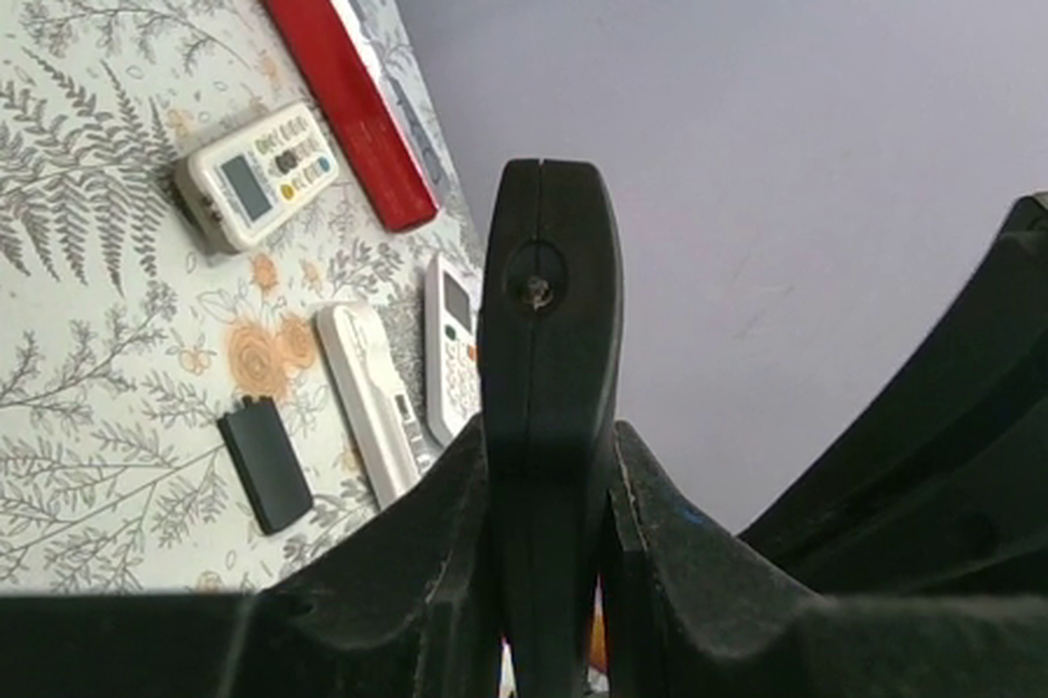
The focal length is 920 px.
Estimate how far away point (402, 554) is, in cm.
8.8
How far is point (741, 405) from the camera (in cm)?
80.0
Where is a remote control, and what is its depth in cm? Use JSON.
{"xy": [250, 178], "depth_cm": 43.3}
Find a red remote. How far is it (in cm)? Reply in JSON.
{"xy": [309, 3], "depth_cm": 54.3}
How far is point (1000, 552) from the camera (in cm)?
16.0
